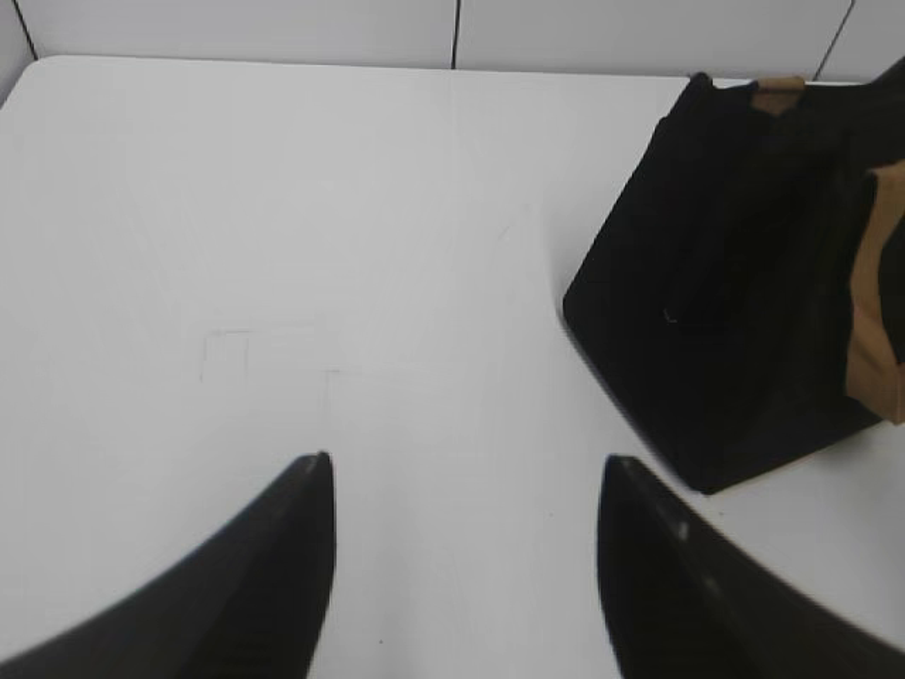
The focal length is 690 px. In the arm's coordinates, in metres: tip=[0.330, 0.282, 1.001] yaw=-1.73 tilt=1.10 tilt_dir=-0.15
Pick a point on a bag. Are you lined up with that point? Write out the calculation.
Bag: pixel (736, 285)
Where the gripper would land if it went straight down: below the picture
Offset right in the picture ≈ 0.119 m
Offset up in the picture ≈ 0.159 m
Picture right, in the arm's axes = (cos(yaw), sin(yaw)) = (cos(-1.73), sin(-1.73)) = (-0.159, -0.987)
Picture up, in the arm's axes = (-sin(yaw), cos(yaw)) = (0.987, -0.159)
Move = offset right × picture right + offset up × picture up = 0.119 × (-0.159, -0.987) + 0.159 × (0.987, -0.159) = (0.138, -0.143) m
Goal = tip + move = (0.330, 0.282) + (0.138, -0.143) = (0.468, 0.139) m
Distance to move = √(0.138² + (-0.143)²) = 0.199 m
Lined up (within 0.02 m)? 0.199 ≥ 0.02, so no
